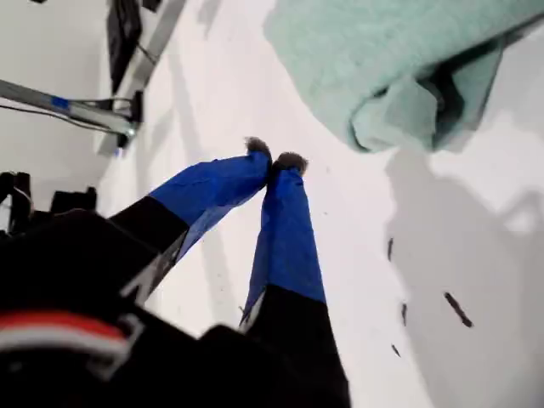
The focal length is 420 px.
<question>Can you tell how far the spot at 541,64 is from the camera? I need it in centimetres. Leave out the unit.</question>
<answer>16.4</answer>
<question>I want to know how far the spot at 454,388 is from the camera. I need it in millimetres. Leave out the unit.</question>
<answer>180</answer>
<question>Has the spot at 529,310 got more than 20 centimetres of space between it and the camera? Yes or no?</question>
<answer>No</answer>
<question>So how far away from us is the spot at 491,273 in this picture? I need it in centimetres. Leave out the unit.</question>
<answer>17.0</answer>
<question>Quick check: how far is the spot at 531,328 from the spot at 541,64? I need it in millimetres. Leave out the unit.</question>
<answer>102</answer>
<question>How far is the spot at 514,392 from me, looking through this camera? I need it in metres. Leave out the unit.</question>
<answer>0.163</answer>
